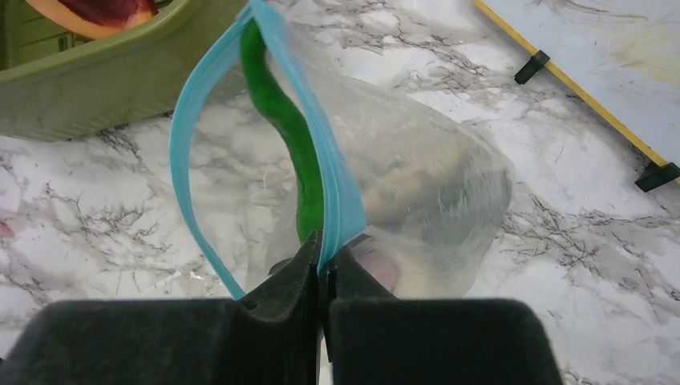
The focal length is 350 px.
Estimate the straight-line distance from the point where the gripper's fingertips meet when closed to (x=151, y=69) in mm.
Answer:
233

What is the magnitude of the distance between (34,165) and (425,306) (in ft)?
1.924

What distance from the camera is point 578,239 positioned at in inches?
12.98

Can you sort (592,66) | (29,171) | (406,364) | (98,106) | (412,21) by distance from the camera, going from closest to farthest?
(406,364), (592,66), (98,106), (412,21), (29,171)

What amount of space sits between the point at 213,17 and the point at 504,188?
30.1 cm

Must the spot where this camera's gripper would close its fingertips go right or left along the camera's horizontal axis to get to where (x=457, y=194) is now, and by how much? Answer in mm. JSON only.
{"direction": "right", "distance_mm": 111}

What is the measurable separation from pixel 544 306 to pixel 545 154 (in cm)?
14.8

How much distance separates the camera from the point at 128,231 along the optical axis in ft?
1.360

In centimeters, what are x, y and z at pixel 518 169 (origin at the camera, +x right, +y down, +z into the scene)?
(17.6, -2.5, 34.6)

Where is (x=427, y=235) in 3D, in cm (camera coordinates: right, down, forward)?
(7.3, 3.5, 29.8)

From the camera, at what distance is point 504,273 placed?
33.8 centimetres

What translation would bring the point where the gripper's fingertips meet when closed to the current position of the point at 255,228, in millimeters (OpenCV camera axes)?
(-89, 18, 232)

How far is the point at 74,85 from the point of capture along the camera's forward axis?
0.282 m

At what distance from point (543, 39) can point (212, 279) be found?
0.417 metres

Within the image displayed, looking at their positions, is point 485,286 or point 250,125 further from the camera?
point 250,125

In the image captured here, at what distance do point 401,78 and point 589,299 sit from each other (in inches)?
11.27

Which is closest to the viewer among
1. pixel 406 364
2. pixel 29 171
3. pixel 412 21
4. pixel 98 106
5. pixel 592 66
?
pixel 406 364

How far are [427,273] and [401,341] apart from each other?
0.285 metres

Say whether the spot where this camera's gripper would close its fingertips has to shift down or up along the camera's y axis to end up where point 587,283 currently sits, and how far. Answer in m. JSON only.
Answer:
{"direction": "down", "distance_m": 0.065}

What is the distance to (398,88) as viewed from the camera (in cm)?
37.7

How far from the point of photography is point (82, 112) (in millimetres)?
341

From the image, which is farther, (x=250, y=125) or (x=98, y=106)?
(x=250, y=125)

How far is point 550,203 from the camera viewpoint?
0.338 metres

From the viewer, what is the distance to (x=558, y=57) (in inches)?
12.58

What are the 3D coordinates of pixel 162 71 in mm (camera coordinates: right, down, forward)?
(-152, -104, 290)

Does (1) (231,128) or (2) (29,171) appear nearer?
(1) (231,128)

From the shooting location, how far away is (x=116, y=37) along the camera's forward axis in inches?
9.47
